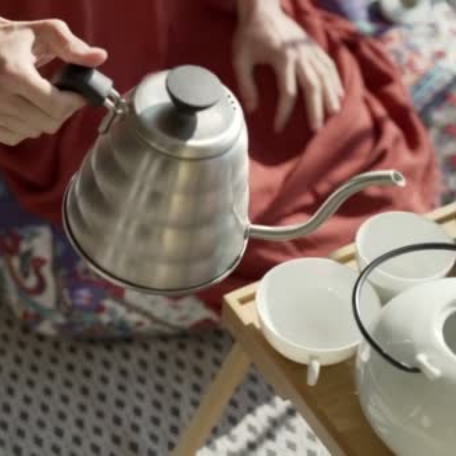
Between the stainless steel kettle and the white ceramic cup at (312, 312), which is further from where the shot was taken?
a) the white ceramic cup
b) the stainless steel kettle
a) the white ceramic cup
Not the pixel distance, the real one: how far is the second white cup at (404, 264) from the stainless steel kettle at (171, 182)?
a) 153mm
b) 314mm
b) 314mm
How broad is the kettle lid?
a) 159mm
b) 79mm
b) 79mm
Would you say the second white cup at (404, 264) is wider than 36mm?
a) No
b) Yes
b) Yes
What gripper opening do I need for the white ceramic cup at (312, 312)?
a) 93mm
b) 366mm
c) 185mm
a) 93mm
